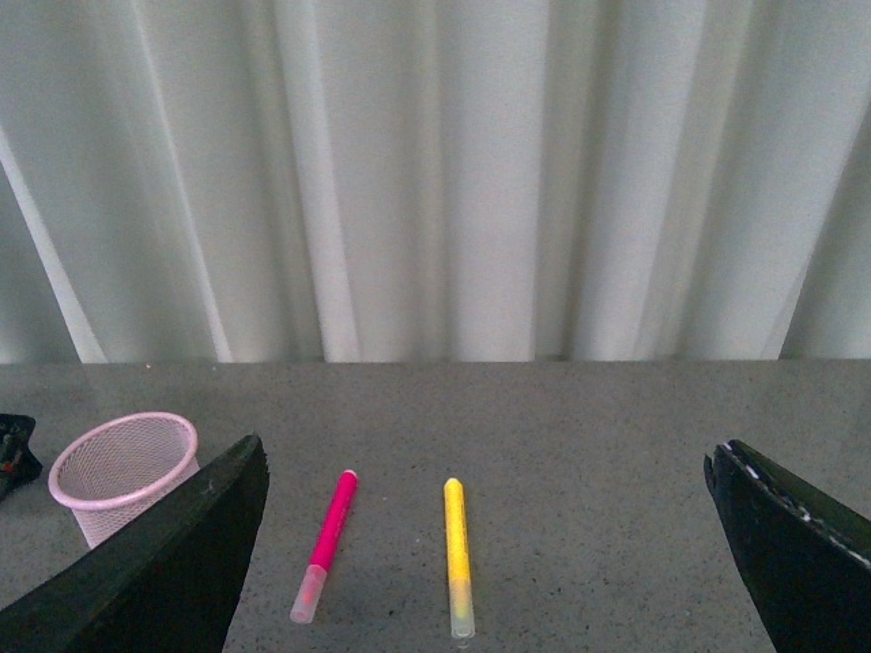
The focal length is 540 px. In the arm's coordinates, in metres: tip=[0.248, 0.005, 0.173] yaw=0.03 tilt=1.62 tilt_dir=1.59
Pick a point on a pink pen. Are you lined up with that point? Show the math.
Pink pen: pixel (328, 543)
Spot straight below the gripper: below the picture
Offset right in the picture ≈ -0.096 m
Offset up in the picture ≈ 0.211 m
Picture right, in the arm's axes = (cos(yaw), sin(yaw)) = (cos(0.03), sin(0.03)) = (1.000, 0.030)
Picture up, in the arm's axes = (-sin(yaw), cos(yaw)) = (-0.030, 1.000)
Move = offset right · picture right + offset up · picture up = -0.096 · (1.000, 0.030) + 0.211 · (-0.030, 1.000) = (-0.102, 0.208) m
Goal = tip + move = (0.248, 0.005) + (-0.102, 0.208) = (0.146, 0.213) m
Length of the move = √((-0.102)² + 0.208²) = 0.232 m
Lined up (within 0.02 m)? 0.232 ≥ 0.02, so no
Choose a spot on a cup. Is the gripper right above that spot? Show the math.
Cup: pixel (120, 470)
Spot straight below the gripper: below the picture
Offset right in the picture ≈ -0.236 m
Offset up in the picture ≈ 0.215 m
Picture right, in the arm's axes = (cos(yaw), sin(yaw)) = (cos(0.03), sin(0.03)) = (1.000, 0.030)
Picture up, in the arm's axes = (-sin(yaw), cos(yaw)) = (-0.030, 1.000)
Move = offset right · picture right + offset up · picture up = -0.236 · (1.000, 0.030) + 0.215 · (-0.030, 1.000) = (-0.242, 0.208) m
Goal = tip + move = (0.248, 0.005) + (-0.242, 0.208) = (0.006, 0.213) m
Length of the move = √((-0.242)² + 0.208²) = 0.319 m
Lined up (within 0.02 m)? 0.319 ≥ 0.02, so no
